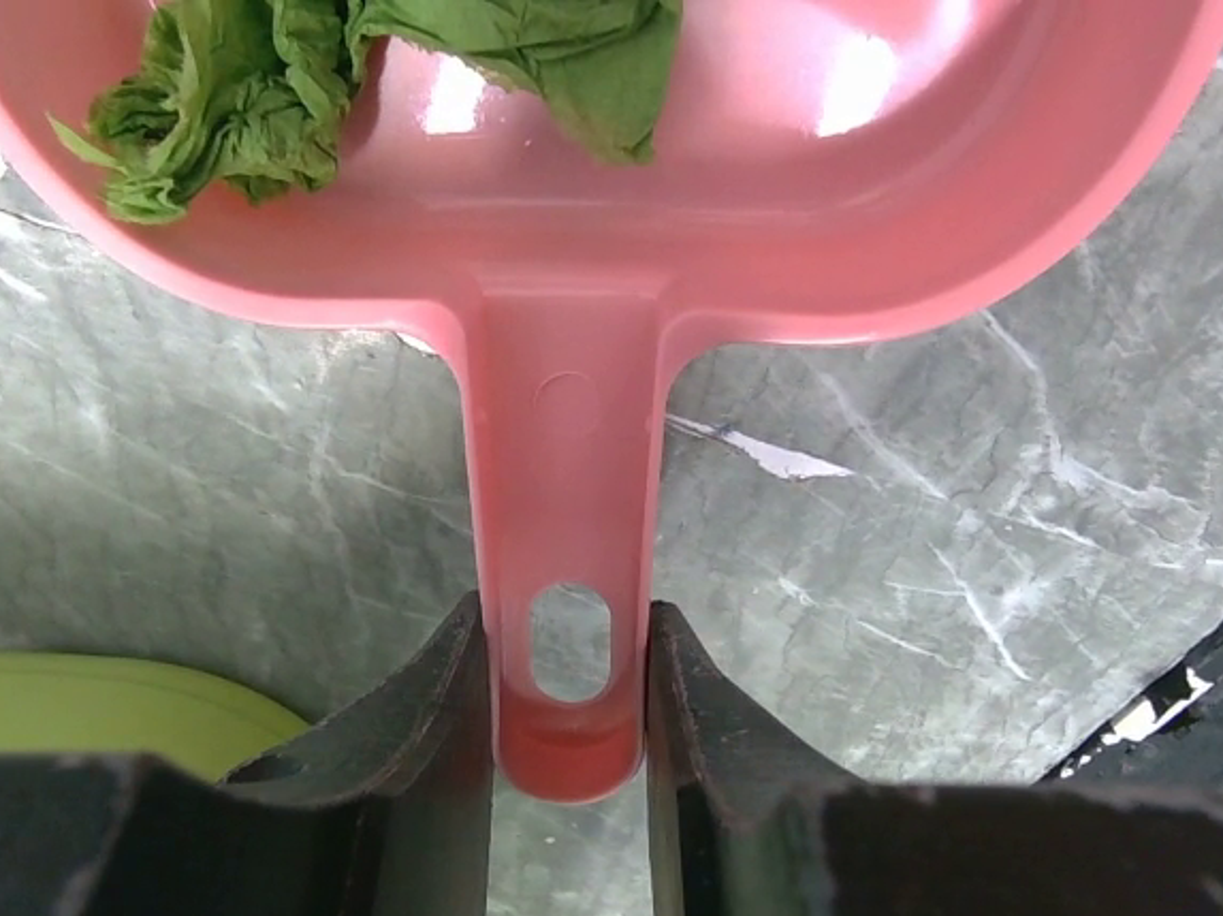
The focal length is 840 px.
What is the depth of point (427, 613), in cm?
18.7
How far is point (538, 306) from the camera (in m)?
0.106
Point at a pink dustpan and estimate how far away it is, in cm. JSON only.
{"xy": [871, 165], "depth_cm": 12.2}
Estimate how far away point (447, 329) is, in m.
0.104
